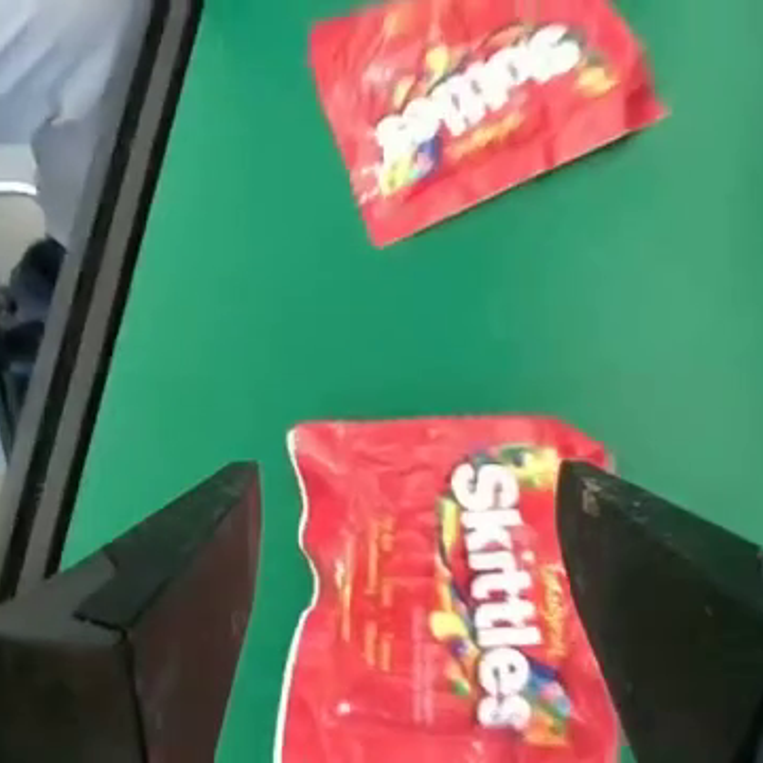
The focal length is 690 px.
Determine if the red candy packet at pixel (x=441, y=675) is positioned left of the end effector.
no
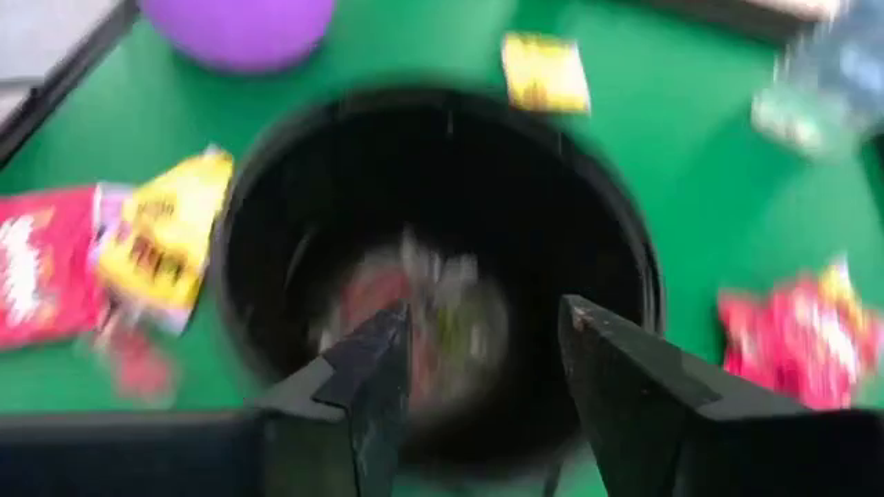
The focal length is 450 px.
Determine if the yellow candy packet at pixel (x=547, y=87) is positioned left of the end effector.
no
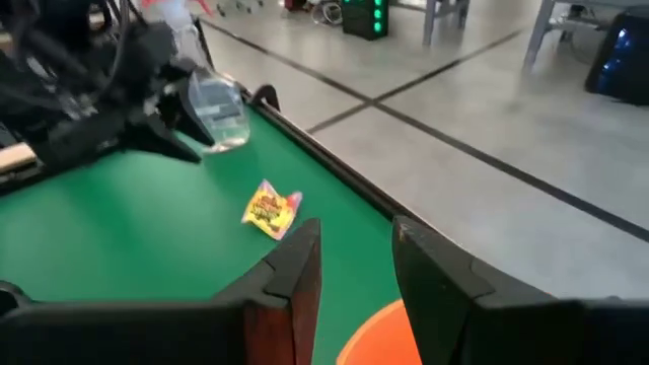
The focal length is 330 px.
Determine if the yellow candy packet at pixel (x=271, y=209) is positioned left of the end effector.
yes
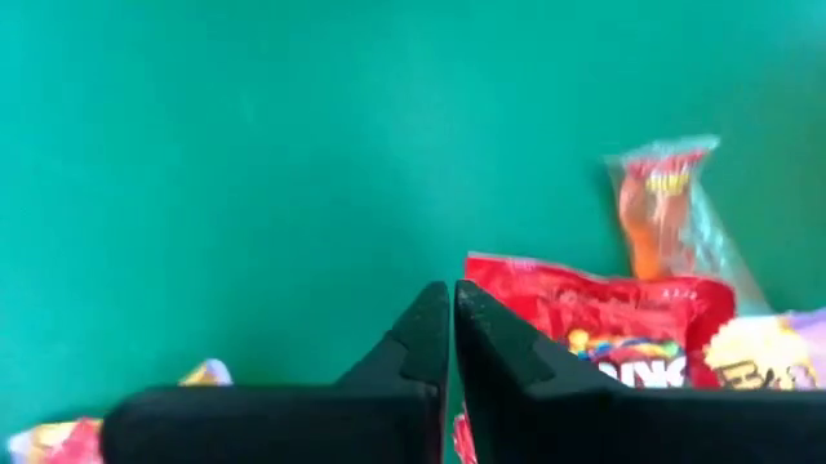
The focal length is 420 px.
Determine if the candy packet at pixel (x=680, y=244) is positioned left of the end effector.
no
